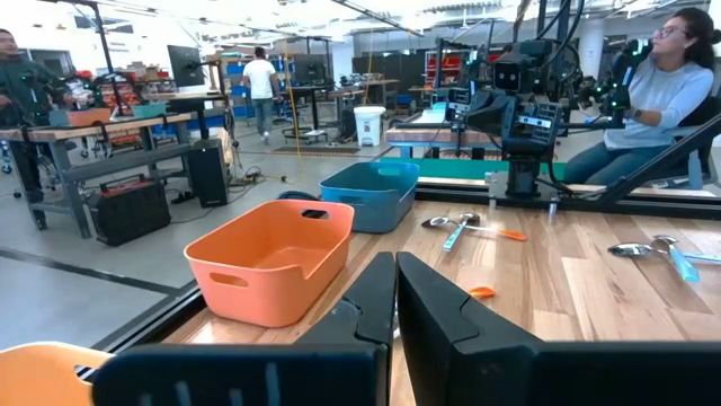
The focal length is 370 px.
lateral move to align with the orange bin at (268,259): 149 millimeters to the left.
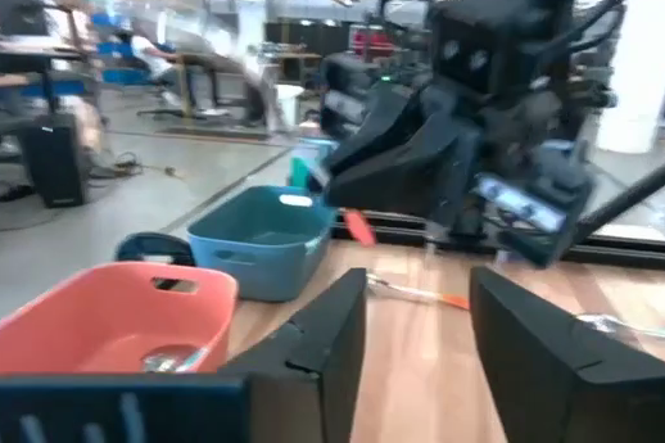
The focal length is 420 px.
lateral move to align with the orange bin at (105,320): 273 millimeters to the left.
